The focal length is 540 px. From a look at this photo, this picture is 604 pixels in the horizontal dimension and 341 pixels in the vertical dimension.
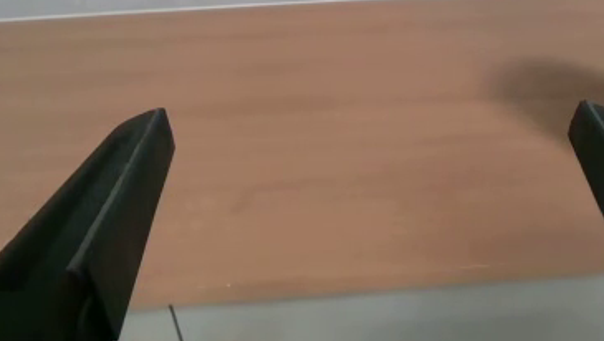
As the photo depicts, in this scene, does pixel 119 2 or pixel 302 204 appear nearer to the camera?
pixel 302 204

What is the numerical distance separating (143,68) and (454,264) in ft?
1.565

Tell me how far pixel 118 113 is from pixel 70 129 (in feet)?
0.169

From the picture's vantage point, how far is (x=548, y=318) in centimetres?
42.8

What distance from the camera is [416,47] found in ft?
2.305

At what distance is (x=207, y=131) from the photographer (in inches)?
22.20

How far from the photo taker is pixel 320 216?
0.449 m

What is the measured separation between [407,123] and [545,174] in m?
0.145

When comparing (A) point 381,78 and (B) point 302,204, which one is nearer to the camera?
(B) point 302,204

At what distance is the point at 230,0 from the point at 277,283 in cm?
59.0

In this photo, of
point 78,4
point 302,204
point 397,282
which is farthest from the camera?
point 78,4

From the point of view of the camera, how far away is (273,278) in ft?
1.307

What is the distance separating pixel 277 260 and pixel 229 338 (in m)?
0.070

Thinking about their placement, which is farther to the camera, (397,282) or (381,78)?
(381,78)

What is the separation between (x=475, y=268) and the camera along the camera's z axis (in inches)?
15.43

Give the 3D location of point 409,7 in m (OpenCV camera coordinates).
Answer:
(0.167, -0.254, 0.823)

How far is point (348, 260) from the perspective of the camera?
406mm

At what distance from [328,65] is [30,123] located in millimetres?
347

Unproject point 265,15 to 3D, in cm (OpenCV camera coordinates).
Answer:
(-5.6, -23.7, 82.0)

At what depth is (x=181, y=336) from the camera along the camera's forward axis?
0.411m

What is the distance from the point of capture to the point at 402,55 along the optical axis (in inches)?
26.83

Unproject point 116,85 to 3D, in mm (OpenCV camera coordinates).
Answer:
(-225, -104, 664)

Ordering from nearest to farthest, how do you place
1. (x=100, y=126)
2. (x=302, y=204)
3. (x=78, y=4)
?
(x=302, y=204)
(x=100, y=126)
(x=78, y=4)
